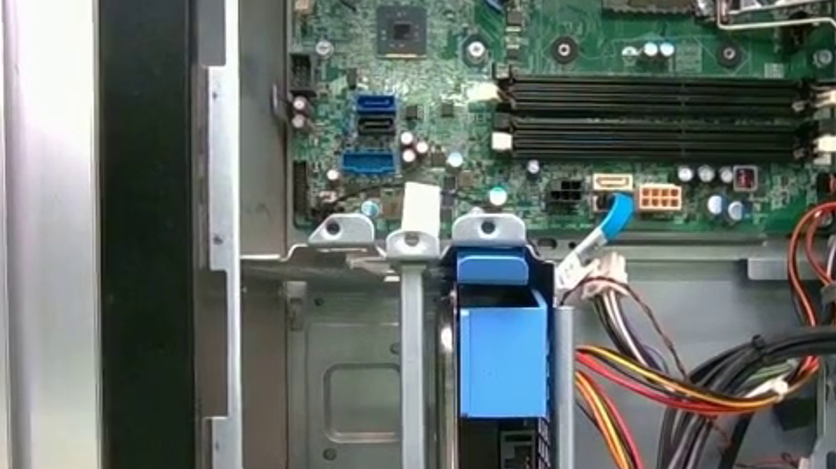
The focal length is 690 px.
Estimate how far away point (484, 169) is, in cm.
31.0
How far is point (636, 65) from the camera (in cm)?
31.4
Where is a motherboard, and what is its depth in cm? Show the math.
Position in the image: (511, 47)
Edge pixels: (291, 59), (833, 59)
Size in pixels = 833 − 291 = 542 px
Physical size ≈ 24.7 cm
Depth = focal length × physical size / size in pixels = 690 × 24.7 / 542 = 31.4 cm
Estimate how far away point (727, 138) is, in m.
0.311
